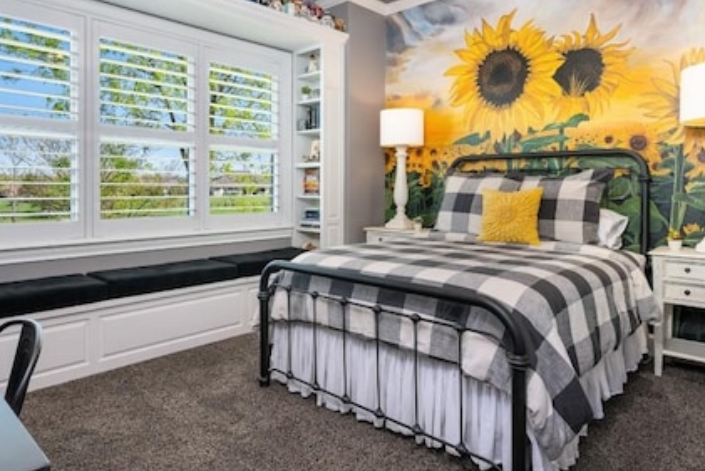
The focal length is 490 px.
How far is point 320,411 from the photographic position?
253 centimetres

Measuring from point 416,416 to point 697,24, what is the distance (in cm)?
293

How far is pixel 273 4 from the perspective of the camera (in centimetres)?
389

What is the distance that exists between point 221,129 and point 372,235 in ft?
5.15

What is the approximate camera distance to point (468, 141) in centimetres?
417

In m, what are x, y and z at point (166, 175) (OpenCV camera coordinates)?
(-1.45, -0.47, 3.73)

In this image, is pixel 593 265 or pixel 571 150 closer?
pixel 593 265

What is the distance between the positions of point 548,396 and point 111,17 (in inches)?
137

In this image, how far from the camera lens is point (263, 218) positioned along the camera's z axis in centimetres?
447

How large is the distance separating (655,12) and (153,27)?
3.49 m

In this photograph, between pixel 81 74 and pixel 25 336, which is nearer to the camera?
pixel 25 336

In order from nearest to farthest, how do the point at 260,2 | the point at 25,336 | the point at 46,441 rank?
the point at 25,336 → the point at 46,441 → the point at 260,2

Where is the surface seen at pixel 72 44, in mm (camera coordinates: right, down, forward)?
(-1885, -1284, 3108)

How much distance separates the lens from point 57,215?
3.15m

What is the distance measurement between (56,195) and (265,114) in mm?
1899

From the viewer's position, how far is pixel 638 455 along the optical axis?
86.2 inches

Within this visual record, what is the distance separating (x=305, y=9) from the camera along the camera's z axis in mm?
4123

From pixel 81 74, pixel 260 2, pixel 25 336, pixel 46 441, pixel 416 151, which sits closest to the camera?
pixel 25 336

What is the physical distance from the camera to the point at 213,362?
3.17m

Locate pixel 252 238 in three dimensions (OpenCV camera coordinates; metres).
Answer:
(-0.91, 0.02, 4.38)

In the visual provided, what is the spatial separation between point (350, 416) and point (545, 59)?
9.52 ft

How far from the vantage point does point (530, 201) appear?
10.4ft
